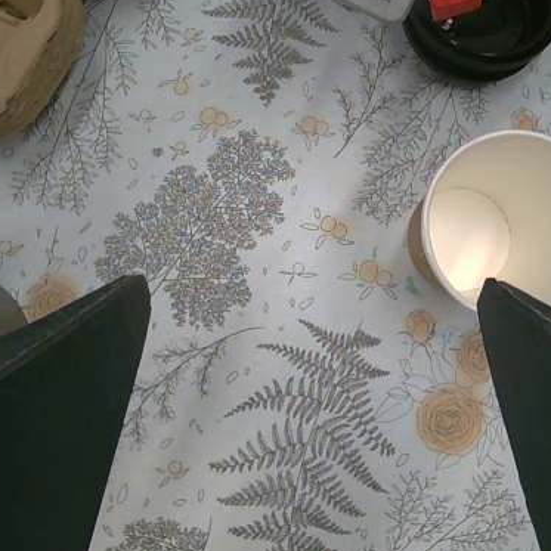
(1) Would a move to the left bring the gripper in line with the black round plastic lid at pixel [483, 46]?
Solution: no
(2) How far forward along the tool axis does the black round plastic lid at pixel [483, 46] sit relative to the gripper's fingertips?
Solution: 213 mm
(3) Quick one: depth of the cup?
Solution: 334 mm
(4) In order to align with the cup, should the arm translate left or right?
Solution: right
